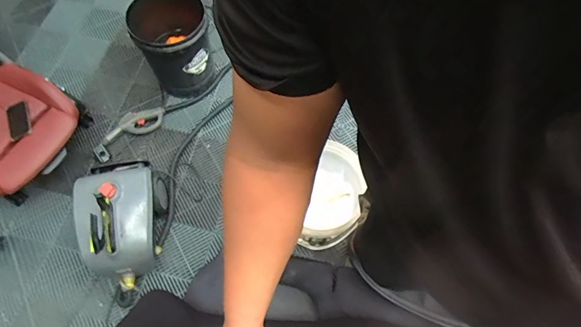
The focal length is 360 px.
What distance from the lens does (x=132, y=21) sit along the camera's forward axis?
1.48m

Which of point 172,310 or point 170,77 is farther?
point 170,77

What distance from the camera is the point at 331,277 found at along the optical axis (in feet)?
3.98

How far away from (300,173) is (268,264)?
116 mm

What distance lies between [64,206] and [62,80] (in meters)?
0.67

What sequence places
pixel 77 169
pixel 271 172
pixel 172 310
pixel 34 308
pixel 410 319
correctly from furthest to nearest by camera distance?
pixel 77 169
pixel 34 308
pixel 410 319
pixel 172 310
pixel 271 172

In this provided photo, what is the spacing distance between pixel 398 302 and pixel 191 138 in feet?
3.51

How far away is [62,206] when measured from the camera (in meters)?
1.43

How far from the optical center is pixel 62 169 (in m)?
1.43

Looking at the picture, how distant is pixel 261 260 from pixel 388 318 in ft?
2.86

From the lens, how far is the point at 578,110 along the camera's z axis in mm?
180

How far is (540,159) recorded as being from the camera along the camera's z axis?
207 mm

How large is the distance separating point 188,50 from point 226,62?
1.298ft

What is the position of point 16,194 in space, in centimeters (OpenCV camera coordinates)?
(-107.6, 12.3, 136.6)

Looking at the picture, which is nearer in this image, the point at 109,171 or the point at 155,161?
the point at 109,171

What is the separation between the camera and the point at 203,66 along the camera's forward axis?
1623 mm

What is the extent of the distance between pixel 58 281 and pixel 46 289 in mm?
49

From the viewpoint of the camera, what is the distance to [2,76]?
1.50 meters

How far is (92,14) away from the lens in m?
2.23

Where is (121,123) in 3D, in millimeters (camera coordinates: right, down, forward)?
(-784, -182, 1640)

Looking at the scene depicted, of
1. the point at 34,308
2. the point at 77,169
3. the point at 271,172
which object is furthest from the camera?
the point at 77,169

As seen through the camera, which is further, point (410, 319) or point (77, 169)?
point (77, 169)

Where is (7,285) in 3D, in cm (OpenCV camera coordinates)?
(-104.9, 45.1, 127.7)
